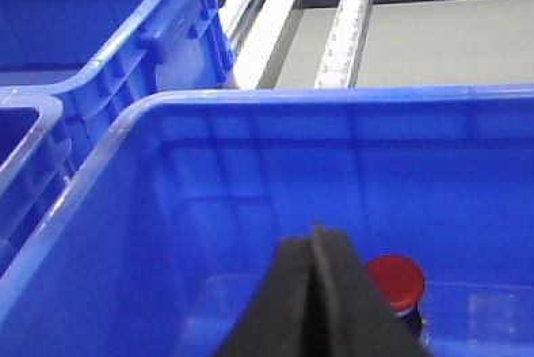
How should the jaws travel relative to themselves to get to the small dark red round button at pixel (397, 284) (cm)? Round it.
5 to the right; 15 down; 21 forward
